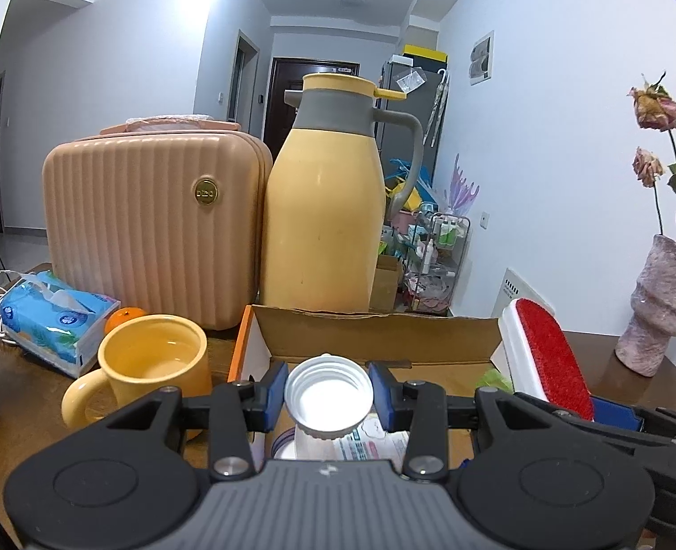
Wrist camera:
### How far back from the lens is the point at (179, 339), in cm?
28.0

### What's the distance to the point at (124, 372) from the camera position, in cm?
24.3

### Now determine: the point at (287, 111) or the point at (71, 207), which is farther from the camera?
point at (287, 111)

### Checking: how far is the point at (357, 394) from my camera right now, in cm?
13.6

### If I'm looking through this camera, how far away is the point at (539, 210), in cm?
118.4

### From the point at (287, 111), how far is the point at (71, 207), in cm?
439.4

